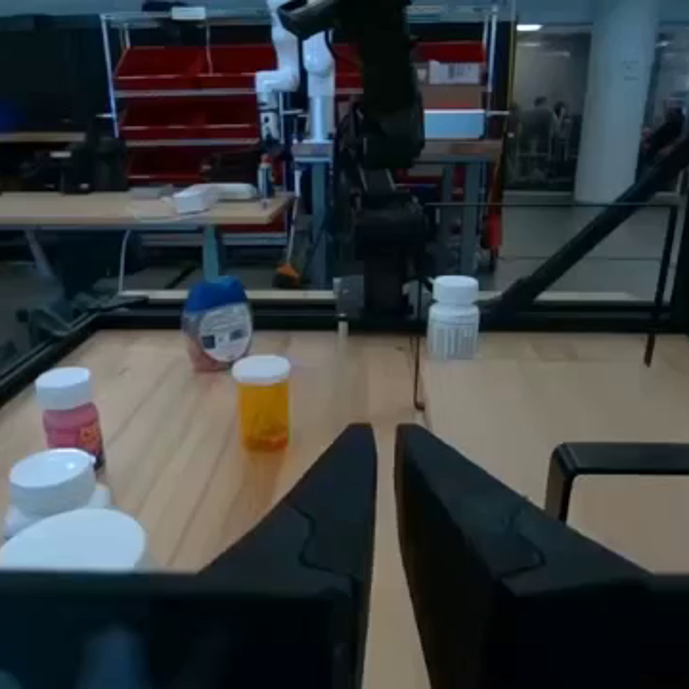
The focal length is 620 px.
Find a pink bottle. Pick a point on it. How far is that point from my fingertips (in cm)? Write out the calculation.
Where the fingertips would meet: at (394, 459), depth ≈ 11.0 cm
Pink bottle: at (62, 385), depth ≈ 43.1 cm
Forward = object depth - fingertip depth = 43.1 - 11.0 = 32.1 cm
Right of the fingertips ≈ -20.2 cm
Down from the fingertips ≈ 0.5 cm
Total distance = sqrt(forward^2 + right^2 + down^2) = sqrt(32.1^2 + (-20.2)^2 + 0.5^2) = 37.9 cm
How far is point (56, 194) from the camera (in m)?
2.955
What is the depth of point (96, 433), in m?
0.459
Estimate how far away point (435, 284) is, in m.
0.612
